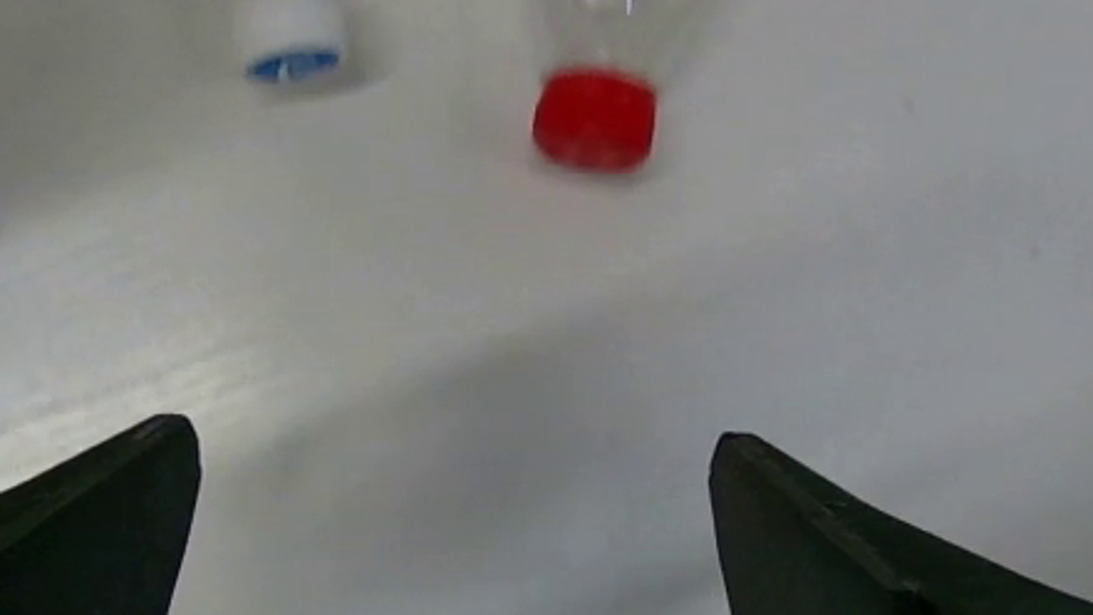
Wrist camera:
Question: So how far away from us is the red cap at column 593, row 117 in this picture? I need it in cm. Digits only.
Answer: 24.4

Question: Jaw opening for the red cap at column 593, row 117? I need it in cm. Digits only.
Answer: 3.1

